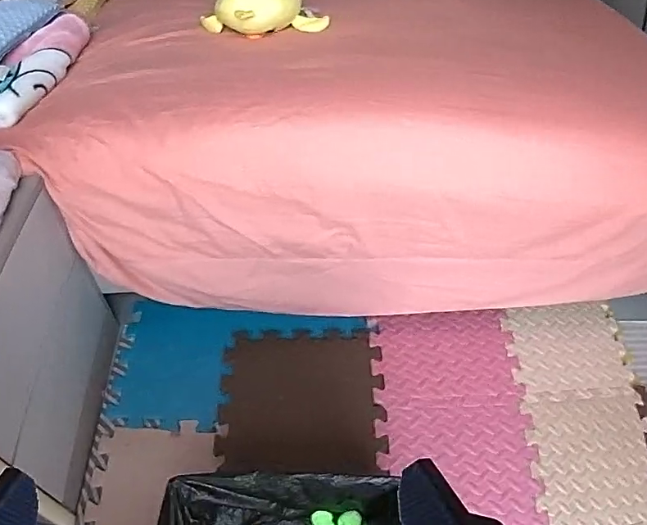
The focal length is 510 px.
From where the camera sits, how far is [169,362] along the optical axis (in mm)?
977

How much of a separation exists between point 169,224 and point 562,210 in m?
0.69

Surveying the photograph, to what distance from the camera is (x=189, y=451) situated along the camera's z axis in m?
0.84

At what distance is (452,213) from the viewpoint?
0.84 meters

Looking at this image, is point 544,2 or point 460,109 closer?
point 460,109

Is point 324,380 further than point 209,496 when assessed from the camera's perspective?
Yes

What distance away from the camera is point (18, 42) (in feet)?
2.86

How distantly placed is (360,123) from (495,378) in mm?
541

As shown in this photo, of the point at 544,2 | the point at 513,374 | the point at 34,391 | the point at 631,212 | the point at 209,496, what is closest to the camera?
the point at 209,496

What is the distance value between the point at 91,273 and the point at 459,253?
70.3 centimetres

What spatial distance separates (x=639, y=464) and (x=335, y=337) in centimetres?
68.8

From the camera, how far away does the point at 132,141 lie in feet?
2.45

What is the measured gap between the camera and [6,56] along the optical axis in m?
0.83

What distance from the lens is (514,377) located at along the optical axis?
3.060 feet

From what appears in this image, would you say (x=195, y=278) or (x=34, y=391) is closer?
(x=34, y=391)

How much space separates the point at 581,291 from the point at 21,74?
120.5 centimetres

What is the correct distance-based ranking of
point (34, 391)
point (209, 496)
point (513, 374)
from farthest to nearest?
1. point (513, 374)
2. point (34, 391)
3. point (209, 496)

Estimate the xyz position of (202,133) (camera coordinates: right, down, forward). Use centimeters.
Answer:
(-17.9, -20.4, 74.9)

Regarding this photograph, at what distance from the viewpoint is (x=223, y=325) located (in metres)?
1.04

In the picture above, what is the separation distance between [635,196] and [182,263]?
2.830 ft

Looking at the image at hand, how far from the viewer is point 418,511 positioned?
0.10m

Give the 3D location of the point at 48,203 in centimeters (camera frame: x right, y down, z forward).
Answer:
(-46.2, -11.5, 76.9)

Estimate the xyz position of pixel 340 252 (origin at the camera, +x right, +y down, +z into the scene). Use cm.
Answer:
(3.0, -1.7, 88.2)
